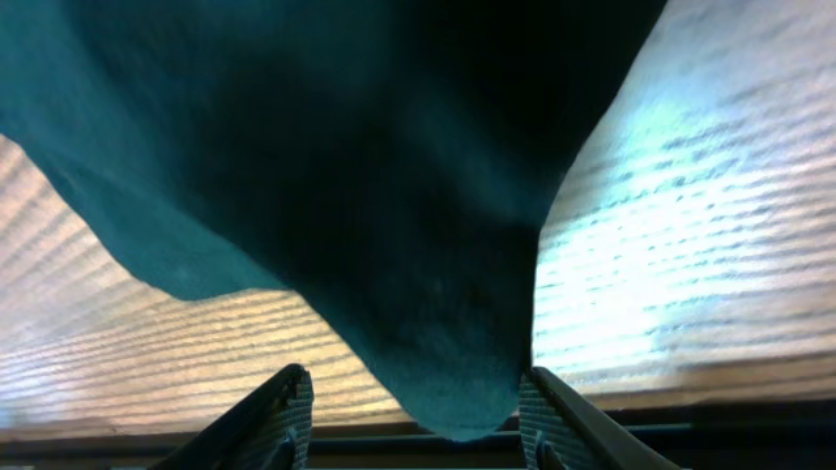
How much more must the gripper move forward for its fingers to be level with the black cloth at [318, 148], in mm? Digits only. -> 15
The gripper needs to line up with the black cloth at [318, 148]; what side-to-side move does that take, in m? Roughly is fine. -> 0.02 to the left
